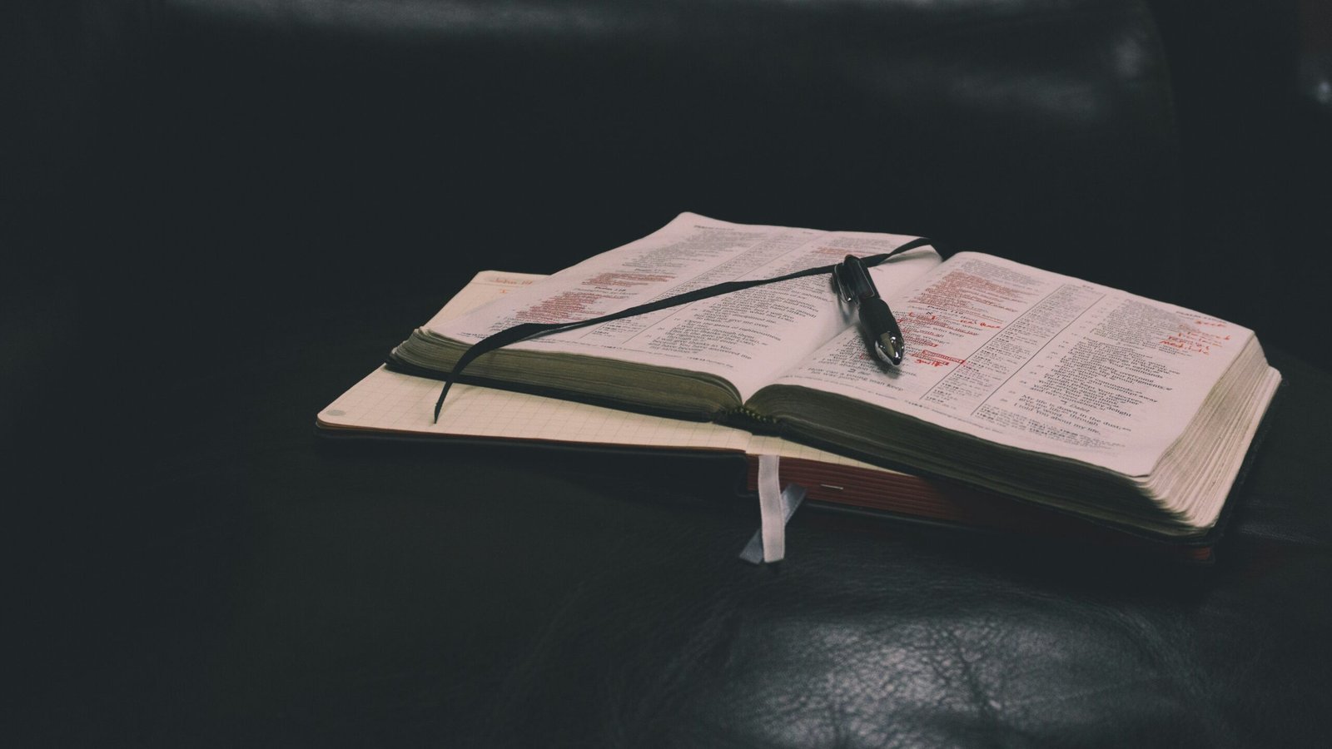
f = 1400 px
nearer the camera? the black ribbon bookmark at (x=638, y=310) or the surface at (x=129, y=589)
surface at (x=129, y=589)
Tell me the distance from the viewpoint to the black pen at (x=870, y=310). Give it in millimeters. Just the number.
468
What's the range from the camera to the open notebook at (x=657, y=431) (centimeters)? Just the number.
45.4
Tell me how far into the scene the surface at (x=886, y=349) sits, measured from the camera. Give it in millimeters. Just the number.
451
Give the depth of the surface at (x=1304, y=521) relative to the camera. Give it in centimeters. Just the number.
43.5
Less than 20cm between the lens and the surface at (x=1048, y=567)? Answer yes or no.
no
